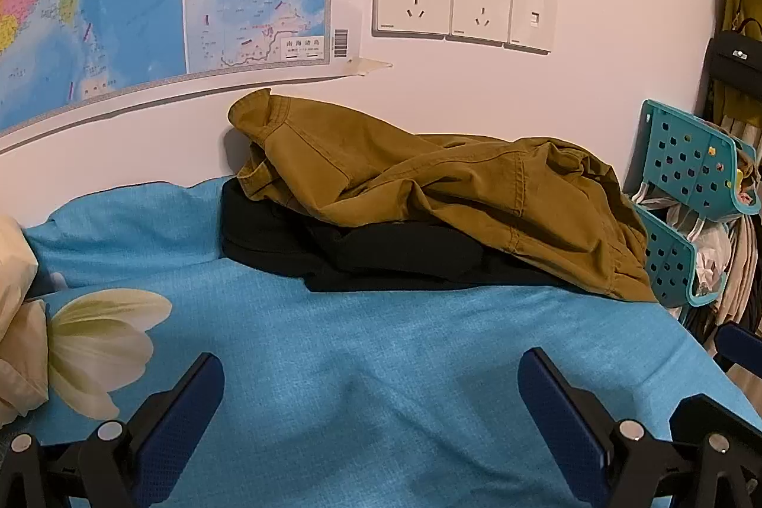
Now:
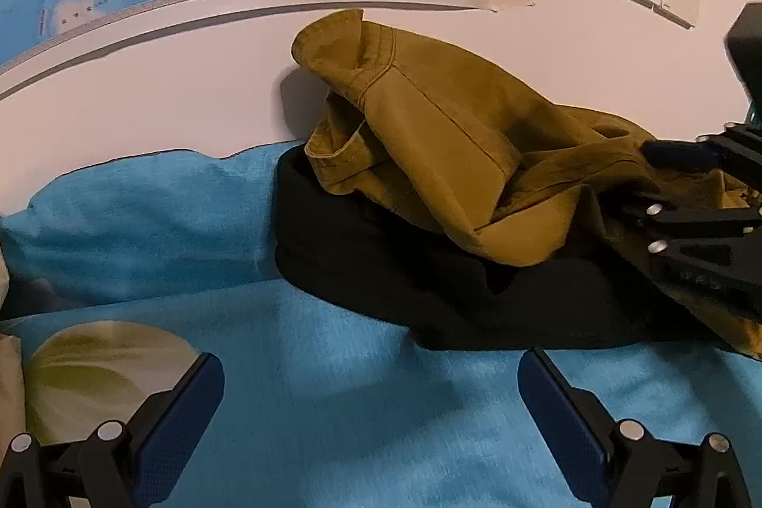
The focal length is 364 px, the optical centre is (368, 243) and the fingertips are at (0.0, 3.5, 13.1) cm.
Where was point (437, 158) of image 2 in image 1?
[304, 173]
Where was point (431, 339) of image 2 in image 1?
[315, 284]
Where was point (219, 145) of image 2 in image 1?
[185, 178]
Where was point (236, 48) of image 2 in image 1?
[195, 115]
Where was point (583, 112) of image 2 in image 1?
[437, 136]
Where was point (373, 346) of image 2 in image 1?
[280, 292]
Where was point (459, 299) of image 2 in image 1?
[326, 254]
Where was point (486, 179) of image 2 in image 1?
[335, 181]
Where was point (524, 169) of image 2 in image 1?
[372, 177]
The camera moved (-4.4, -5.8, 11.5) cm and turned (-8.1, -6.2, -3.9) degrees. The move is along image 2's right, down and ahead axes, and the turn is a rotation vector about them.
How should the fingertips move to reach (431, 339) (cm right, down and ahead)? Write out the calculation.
In image 1: (315, 284)
Lens distortion: small
With the camera's turn undone = (315, 284) rotated by (8.1, 6.2, 3.9) degrees = (354, 230)
Parallax in y = 230 - 339 = -109 px
Pixels from centre = 230 - 243 = -13 px
Depth = (focal length * move down - pixels from centre * move ahead) / parallax = (364 * (-5.8) - (-13) * 11.5) / (-109) = (-2111.2 - (-149.5)) / (-109) = -1961.7 / (-109) = 18.0 cm
Right of the camera: about 3.3 cm
Down from the camera: about 4.9 cm
Offset = (right, down, depth) - fingertips = (3.3, 4.9, 18.0) - (0.0, 3.5, 13.1) = (3.3, 1.4, 4.9) cm
Would closing now pinch that exact spot? no
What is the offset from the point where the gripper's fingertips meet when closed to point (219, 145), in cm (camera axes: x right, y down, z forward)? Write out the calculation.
In image 1: (185, 178)
Lens distortion: large, but it has little effect on this depth
With the camera's turn undone = (185, 178) rotated by (8.1, 6.2, 3.9) degrees = (233, 116)
Parallax in y = 116 - 145 = -29 px
Pixels from centre = 116 - 243 = -127 px
Depth = (focal length * move down - pixels from centre * move ahead) / parallax = (364 * (-5.8) - (-127) * 11.5) / (-29) = (-2111.2 - (-1460.5)) / (-29) = -650.7 / (-29) = 22.4 cm
Right of the camera: about -10.0 cm
Down from the camera: about -6.6 cm
Offset = (right, down, depth) - fingertips = (-10.0, -6.6, 22.4) - (0.0, 3.5, 13.1) = (-10.0, -10.1, 9.3) cm
Would closing now pinch that exact spot? no
